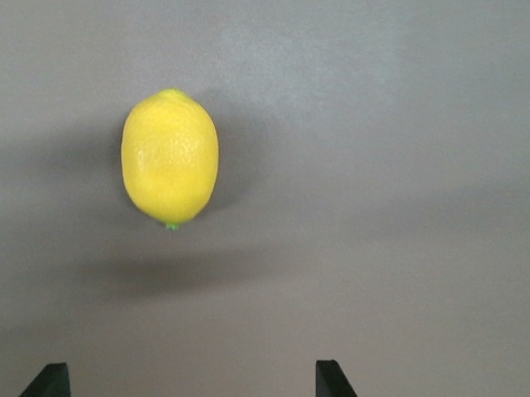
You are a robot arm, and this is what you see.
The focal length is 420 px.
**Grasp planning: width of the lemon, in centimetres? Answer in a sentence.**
I'd put it at 6 cm.

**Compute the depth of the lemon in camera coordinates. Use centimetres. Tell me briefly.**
Estimated at 25 cm.

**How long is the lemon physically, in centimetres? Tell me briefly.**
around 9 cm

